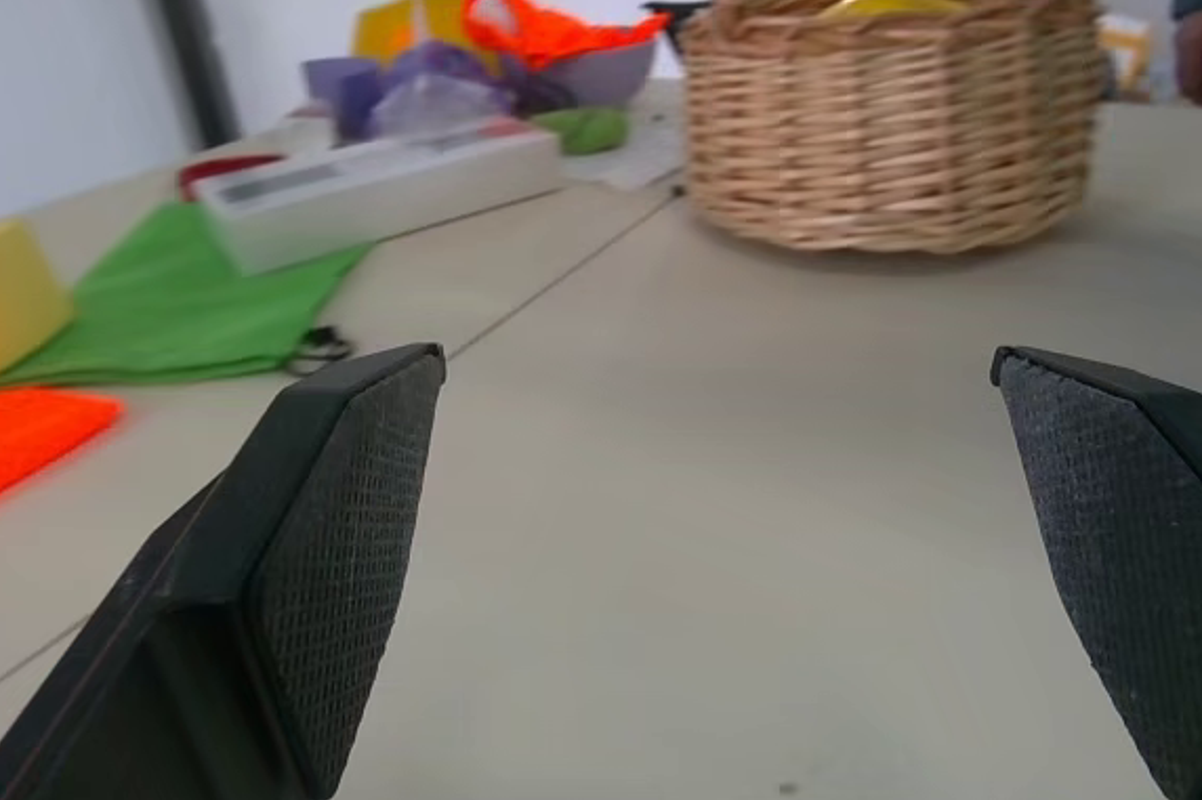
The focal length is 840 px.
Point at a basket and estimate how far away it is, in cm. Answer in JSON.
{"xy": [887, 114], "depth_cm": 33.3}
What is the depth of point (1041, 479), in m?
0.092
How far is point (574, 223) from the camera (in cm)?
45.8
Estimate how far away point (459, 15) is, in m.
0.629
